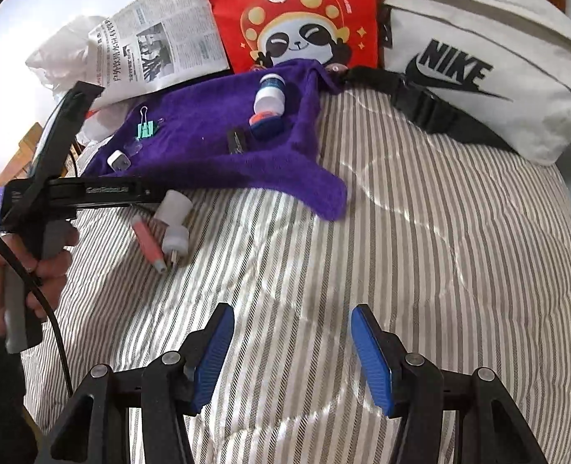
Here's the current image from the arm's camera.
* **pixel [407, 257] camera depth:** 168 mm
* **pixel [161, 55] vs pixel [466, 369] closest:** Pixel [466, 369]
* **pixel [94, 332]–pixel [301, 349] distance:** 204 mm
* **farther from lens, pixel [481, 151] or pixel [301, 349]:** Pixel [481, 151]
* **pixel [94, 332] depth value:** 186 mm
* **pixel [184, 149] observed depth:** 299 mm
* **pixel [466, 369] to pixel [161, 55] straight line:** 548 mm
